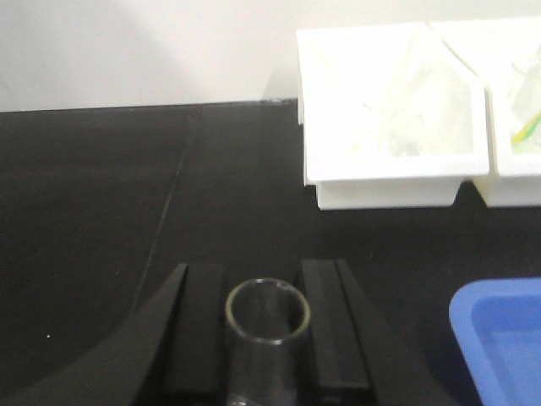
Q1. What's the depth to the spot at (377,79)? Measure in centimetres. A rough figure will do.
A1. I'd estimate 54 cm.

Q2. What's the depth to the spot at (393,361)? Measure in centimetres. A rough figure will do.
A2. I'd estimate 8 cm.

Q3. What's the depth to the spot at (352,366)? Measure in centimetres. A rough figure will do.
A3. I'd estimate 8 cm.

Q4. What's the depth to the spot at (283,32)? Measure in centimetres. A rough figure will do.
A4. I'd estimate 57 cm.

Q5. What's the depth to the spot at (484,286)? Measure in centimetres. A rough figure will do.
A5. I'd estimate 29 cm.

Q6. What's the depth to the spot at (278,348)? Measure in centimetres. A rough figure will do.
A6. I'd estimate 8 cm.

